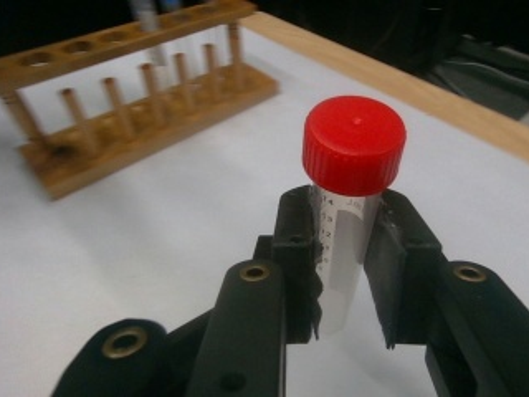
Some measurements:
The red cap at <356, 128> is roughly 1.6 centimetres across.
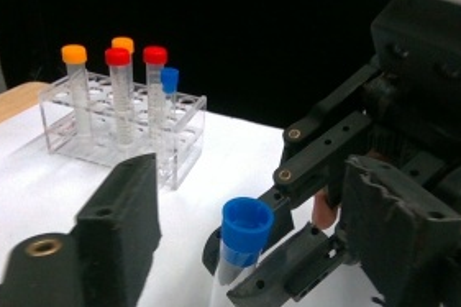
The blue cap at <248, 214> is roughly 1.5 centimetres across.
